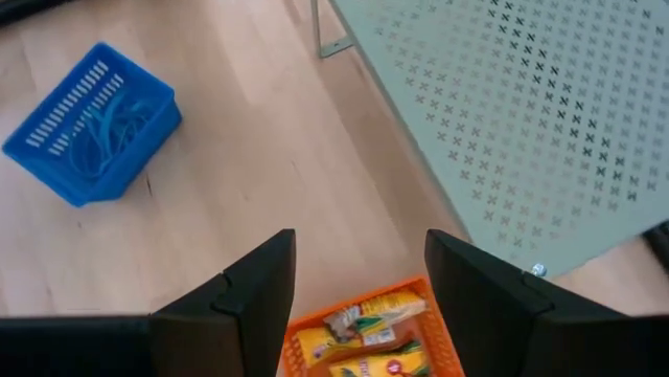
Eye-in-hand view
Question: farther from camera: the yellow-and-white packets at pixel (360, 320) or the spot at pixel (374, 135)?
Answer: the spot at pixel (374, 135)

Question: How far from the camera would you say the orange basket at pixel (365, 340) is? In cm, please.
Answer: 32.6 centimeters

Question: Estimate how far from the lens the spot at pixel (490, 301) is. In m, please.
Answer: 0.071 meters

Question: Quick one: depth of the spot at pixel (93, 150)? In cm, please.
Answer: 39.8 centimeters

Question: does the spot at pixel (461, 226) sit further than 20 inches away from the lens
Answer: no

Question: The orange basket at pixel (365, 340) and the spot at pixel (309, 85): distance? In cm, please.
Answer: 29.5 centimeters

